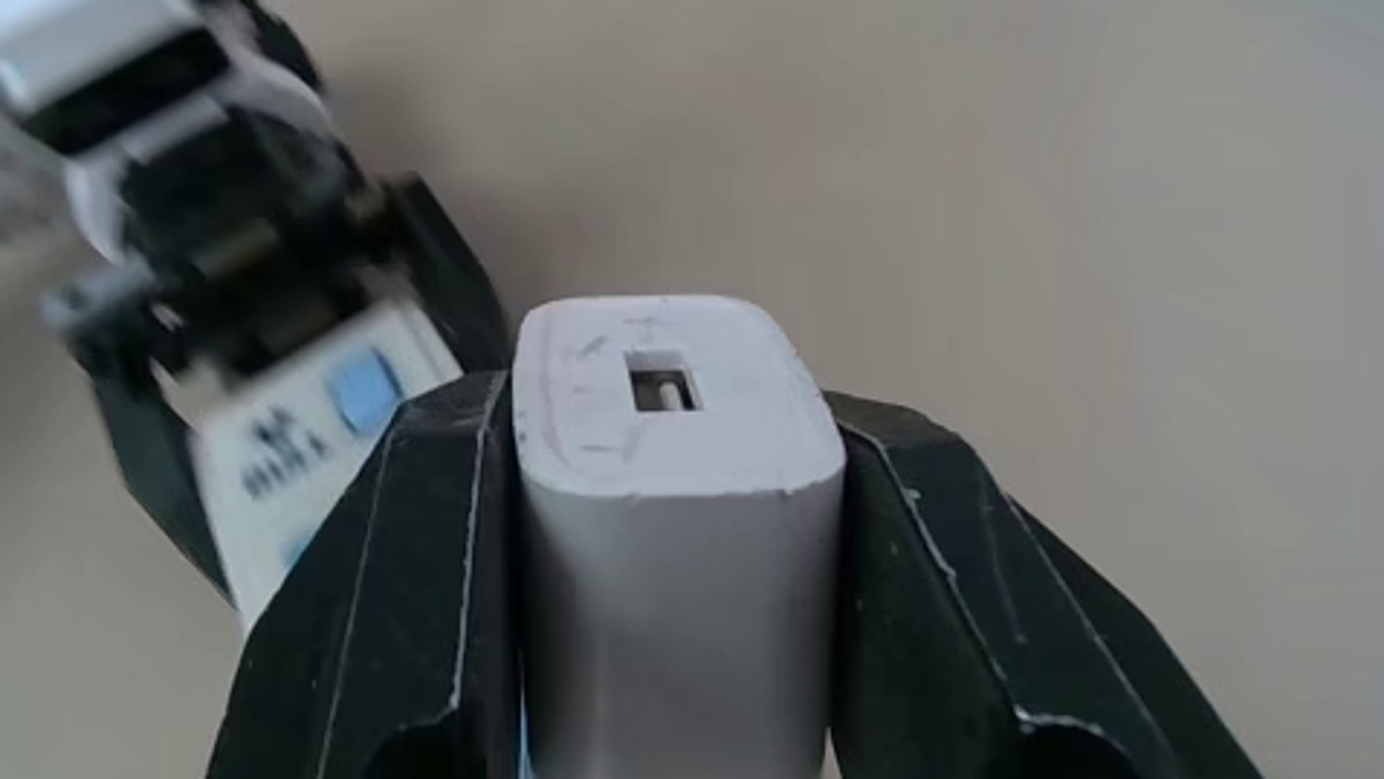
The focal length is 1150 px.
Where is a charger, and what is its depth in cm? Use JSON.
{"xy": [673, 482], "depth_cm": 7.3}
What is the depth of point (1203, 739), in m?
0.059
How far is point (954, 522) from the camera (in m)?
0.069
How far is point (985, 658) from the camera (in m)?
0.061
